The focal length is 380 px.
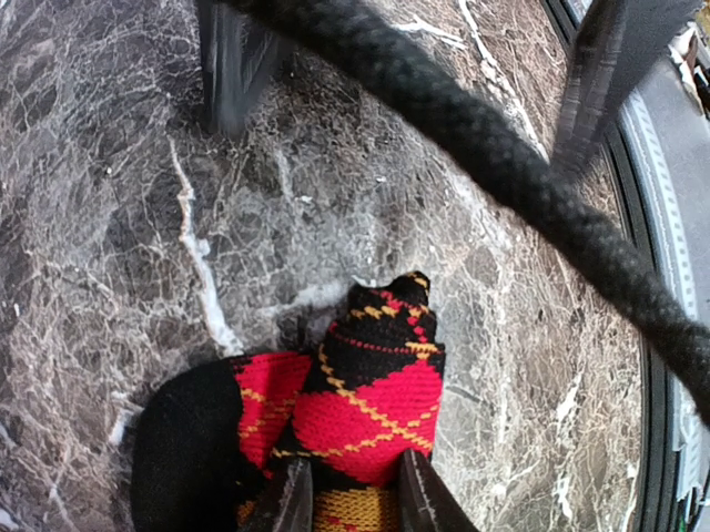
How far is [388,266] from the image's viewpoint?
0.126 m

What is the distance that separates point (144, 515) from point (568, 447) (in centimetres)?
17.2

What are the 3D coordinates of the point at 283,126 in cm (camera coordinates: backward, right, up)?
(-12.3, -2.1, 4.8)

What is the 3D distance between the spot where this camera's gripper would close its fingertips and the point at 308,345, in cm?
3.9

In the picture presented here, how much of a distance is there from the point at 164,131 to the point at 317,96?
0.056 meters

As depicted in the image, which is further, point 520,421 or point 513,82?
point 513,82

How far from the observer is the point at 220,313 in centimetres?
10.4

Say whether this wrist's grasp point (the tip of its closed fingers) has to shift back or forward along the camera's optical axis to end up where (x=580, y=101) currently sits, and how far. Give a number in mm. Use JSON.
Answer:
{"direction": "back", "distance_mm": 29}

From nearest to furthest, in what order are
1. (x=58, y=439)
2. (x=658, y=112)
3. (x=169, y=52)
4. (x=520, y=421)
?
(x=58, y=439) → (x=169, y=52) → (x=520, y=421) → (x=658, y=112)

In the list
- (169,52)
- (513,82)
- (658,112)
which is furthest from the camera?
(658,112)

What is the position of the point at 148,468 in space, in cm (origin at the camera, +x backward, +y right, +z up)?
(-8.0, -5.1, -5.2)

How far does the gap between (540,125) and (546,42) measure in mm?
94

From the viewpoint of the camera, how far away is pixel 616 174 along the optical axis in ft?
0.666

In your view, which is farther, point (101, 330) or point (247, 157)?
point (247, 157)

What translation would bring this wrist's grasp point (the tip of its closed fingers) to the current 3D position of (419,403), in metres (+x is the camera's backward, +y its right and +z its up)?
(0.003, 0.016, 0.020)

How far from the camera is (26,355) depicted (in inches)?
3.13

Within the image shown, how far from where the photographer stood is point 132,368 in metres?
0.092

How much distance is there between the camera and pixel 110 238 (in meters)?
0.096

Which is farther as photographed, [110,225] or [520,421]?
[520,421]

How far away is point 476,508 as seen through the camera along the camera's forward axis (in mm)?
120

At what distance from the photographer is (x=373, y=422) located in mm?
84

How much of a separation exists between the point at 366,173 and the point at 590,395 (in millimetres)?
151

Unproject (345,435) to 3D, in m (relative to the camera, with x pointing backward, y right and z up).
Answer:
(-0.082, 0.000, -0.039)

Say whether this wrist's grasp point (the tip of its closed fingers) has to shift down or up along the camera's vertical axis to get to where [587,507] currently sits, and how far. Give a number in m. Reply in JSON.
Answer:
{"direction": "down", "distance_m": 0.070}

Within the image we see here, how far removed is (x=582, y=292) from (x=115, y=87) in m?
0.218

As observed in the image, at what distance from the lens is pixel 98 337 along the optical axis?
0.089 metres

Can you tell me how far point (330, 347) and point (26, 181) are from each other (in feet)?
0.349
